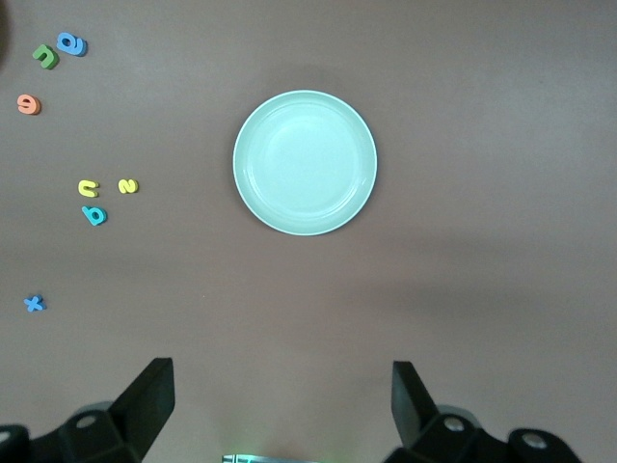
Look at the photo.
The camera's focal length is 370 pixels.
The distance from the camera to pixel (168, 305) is 23.5 inches.
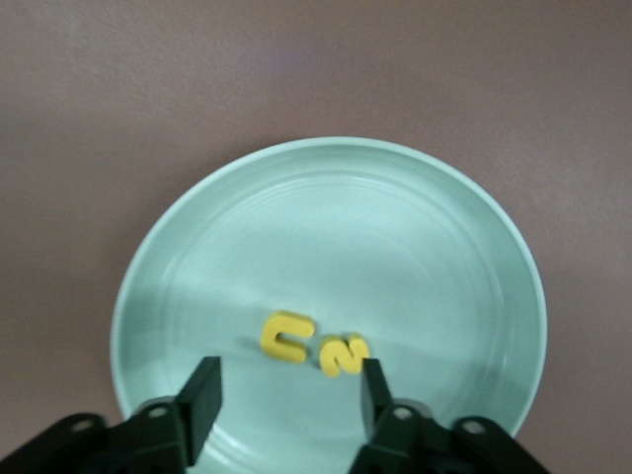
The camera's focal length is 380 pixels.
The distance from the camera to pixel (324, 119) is 7.1 inches.
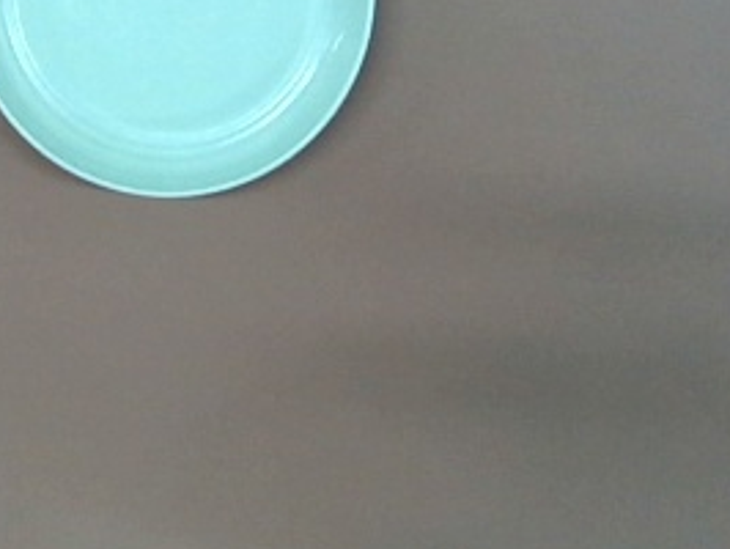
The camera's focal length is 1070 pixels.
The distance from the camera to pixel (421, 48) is 21.5 inches.
